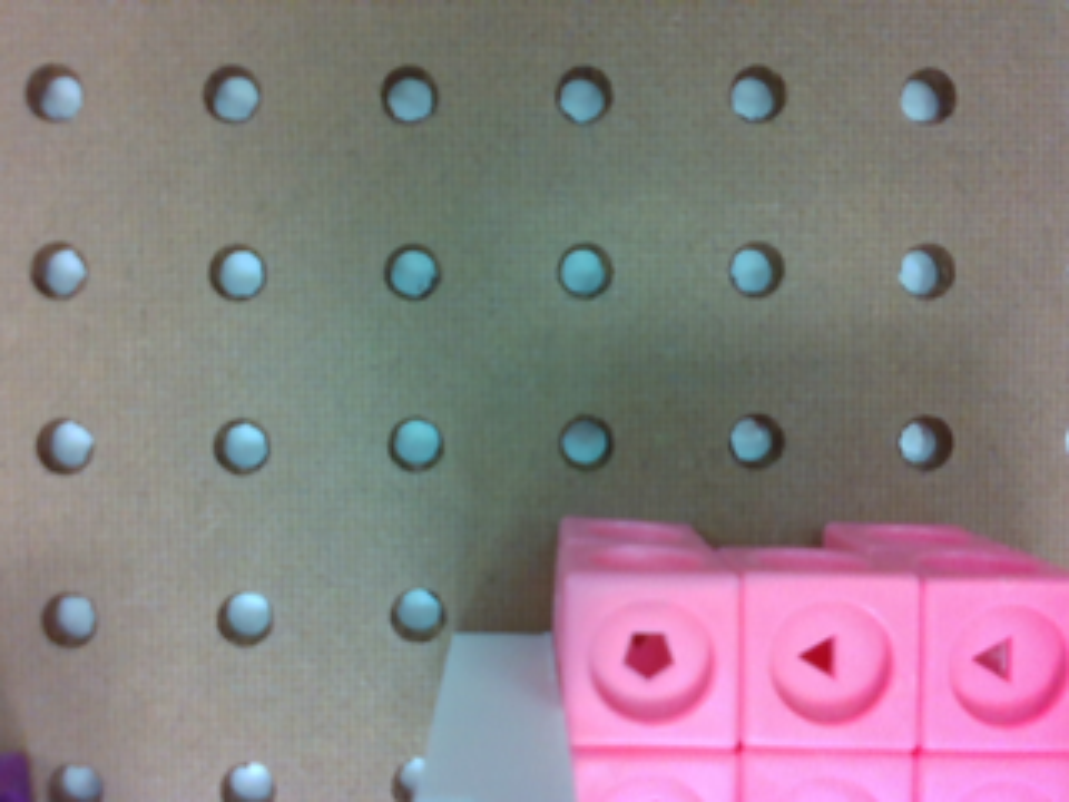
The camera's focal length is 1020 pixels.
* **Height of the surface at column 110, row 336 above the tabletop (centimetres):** 0.0
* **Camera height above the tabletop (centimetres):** 15.1
